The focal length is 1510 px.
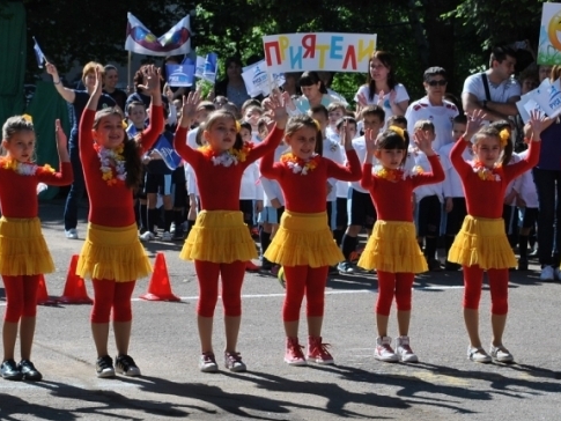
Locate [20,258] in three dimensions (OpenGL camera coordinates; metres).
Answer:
(-1.64, -0.30, -9.48)

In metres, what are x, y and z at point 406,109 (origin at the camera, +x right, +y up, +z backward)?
(1.28, 1.03, -15.35)

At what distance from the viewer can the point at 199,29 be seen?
26833mm

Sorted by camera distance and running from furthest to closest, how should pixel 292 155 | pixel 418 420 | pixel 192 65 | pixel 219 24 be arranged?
pixel 219 24 > pixel 192 65 > pixel 292 155 > pixel 418 420

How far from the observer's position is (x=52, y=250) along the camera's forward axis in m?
15.9

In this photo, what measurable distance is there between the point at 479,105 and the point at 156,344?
587 cm

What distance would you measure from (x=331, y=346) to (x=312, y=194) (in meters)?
1.30

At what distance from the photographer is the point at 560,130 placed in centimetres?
1502

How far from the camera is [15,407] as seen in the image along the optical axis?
8592 mm

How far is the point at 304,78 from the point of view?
15.1m

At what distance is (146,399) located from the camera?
29.3ft

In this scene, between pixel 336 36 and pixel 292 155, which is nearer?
pixel 292 155

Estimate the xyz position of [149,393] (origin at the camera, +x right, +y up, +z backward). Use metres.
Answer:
(-0.79, -1.11, -9.11)

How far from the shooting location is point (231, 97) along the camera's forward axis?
19.9 meters

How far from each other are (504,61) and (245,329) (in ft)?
17.0

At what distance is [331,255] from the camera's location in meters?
10.2

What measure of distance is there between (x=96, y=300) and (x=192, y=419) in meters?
1.54

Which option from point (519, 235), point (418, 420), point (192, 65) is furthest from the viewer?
point (192, 65)

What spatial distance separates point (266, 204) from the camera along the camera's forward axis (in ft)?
49.2

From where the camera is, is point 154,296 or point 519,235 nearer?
point 154,296

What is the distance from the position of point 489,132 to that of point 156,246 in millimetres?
6572

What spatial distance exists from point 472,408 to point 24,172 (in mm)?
3204

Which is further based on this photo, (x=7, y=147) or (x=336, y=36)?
(x=336, y=36)
